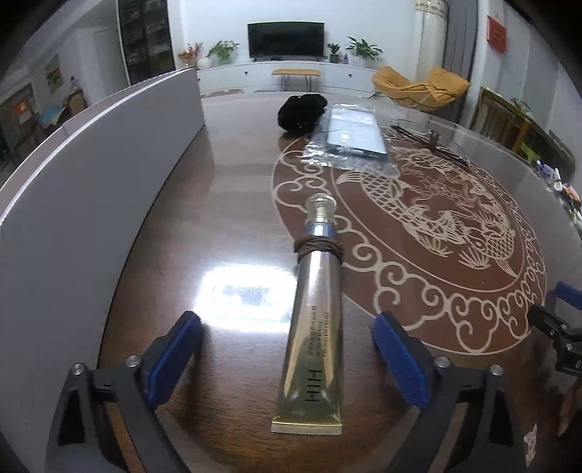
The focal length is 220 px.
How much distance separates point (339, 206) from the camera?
6.91 inches

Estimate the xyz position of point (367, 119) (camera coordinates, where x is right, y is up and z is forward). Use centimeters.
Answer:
(12.0, 19.4, 27.3)

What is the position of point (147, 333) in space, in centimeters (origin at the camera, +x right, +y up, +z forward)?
(-8.5, -5.0, 11.3)

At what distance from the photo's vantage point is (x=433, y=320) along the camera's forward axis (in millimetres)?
116

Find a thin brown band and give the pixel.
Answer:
(319, 249)

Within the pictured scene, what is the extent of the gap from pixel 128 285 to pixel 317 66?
2.838 meters

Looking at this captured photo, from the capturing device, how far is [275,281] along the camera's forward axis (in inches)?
5.33

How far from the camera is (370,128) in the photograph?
0.830ft

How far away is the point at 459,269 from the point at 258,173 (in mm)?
196

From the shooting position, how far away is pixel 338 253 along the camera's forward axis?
12.5 centimetres

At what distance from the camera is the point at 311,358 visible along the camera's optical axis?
0.310 feet

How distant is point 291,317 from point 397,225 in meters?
0.114

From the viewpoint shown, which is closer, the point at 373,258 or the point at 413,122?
the point at 373,258

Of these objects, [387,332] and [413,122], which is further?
[413,122]

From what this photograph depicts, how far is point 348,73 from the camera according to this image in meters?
1.924

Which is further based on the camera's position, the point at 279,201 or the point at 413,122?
the point at 413,122

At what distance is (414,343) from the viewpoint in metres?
0.076

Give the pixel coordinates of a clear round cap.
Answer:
(321, 209)

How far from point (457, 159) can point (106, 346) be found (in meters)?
0.461
